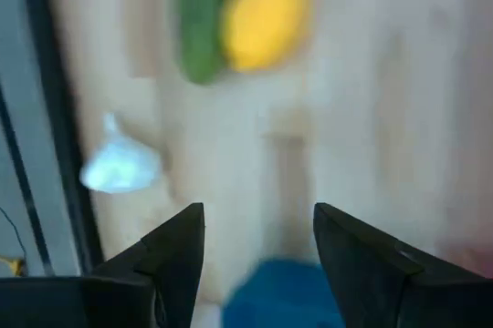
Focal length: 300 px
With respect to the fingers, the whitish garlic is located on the left.
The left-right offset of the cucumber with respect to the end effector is 3.2 centimeters to the left.
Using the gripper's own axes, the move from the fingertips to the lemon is 0.8 centimeters to the right, 7.1 centimeters up and 10.2 centimeters forward.
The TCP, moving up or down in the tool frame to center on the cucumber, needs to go 6.7 centimeters up.
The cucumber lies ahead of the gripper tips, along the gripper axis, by 11.7 centimeters.
